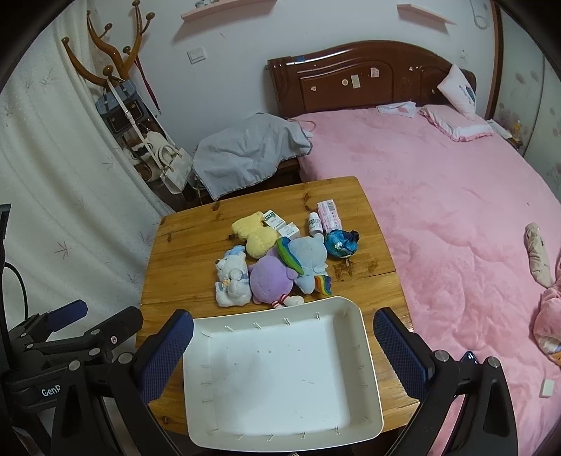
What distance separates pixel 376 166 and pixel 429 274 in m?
0.481

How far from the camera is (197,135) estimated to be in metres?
1.129

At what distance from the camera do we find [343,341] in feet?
1.200

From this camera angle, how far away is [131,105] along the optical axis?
0.569 meters

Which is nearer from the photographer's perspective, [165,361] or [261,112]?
[165,361]

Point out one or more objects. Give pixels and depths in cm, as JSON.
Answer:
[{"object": "white tray", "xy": [363, 347], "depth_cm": 29.5}]

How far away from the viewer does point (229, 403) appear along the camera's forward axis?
331 millimetres

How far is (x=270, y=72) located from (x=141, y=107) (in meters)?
0.698

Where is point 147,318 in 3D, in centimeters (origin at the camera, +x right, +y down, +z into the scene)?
(-35.9, 18.7, 46.8)

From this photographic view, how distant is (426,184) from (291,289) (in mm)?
692

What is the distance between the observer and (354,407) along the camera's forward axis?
291 mm

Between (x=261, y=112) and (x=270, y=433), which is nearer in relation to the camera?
(x=270, y=433)

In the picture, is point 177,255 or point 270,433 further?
point 177,255

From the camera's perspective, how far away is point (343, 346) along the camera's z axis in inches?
14.24

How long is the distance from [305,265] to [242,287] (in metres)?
0.129

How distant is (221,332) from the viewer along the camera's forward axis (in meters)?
0.412

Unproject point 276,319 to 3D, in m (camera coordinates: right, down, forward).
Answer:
(-0.014, 0.133, 0.383)

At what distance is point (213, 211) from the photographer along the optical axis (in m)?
0.628
